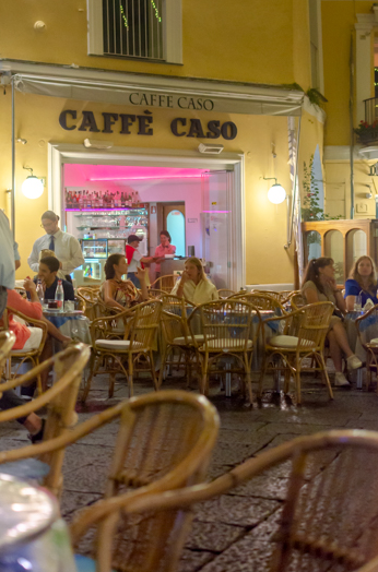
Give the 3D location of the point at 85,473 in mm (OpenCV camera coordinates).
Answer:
(-578, 1049, 3974)

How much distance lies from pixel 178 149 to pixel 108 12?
223 cm

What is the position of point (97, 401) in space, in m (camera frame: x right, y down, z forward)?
(-0.80, 1.01, 6.20)

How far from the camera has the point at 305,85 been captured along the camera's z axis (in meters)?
12.1

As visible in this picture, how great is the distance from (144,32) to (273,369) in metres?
6.46

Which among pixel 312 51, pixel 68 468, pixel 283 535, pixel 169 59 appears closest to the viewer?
pixel 283 535

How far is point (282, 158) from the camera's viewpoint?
11387mm

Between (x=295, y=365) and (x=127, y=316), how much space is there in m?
1.57

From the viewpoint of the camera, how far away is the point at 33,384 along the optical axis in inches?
225

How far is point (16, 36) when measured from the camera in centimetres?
941

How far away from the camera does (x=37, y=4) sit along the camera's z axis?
958cm

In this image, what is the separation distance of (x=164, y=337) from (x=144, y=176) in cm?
837

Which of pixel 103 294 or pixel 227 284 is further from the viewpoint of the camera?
pixel 227 284

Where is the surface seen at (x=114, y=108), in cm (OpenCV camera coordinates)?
(-107, -254, 1011)

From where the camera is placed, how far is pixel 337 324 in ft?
22.8

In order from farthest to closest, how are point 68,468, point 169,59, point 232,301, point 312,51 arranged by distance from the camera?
point 312,51 > point 169,59 > point 232,301 > point 68,468

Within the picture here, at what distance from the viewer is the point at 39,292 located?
6790mm

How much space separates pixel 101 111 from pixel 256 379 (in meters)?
4.78

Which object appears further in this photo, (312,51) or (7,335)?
(312,51)

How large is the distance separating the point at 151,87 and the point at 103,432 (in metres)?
5.92

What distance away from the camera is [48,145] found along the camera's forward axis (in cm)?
954

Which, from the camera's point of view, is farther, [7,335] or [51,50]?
[51,50]

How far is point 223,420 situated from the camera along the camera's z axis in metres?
5.41
